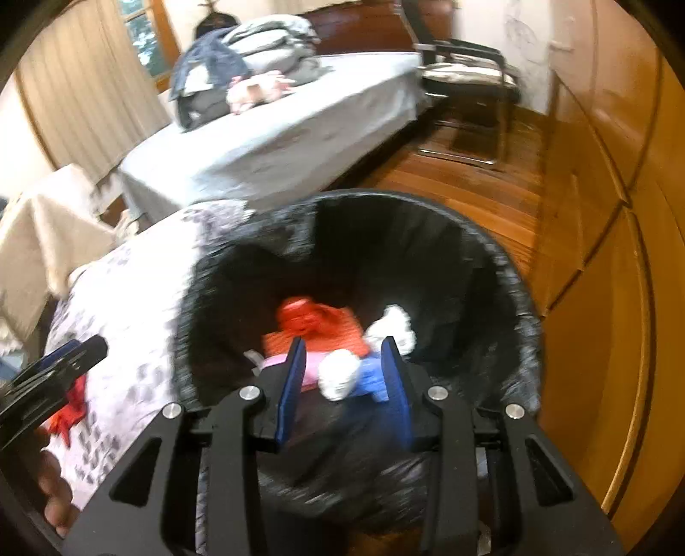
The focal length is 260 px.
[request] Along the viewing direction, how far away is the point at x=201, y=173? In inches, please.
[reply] Around 24.0 in.
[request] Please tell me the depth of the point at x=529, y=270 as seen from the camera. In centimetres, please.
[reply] Maybe 74.8 cm.
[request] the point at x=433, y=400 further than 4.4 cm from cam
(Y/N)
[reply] Y
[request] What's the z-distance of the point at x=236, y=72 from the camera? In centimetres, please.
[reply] Close to 91.5 cm.
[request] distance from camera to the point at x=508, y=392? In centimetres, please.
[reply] About 14.1 cm from the camera.
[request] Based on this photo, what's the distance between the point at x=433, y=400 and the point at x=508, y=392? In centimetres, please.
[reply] Around 11.5 cm, point to point.
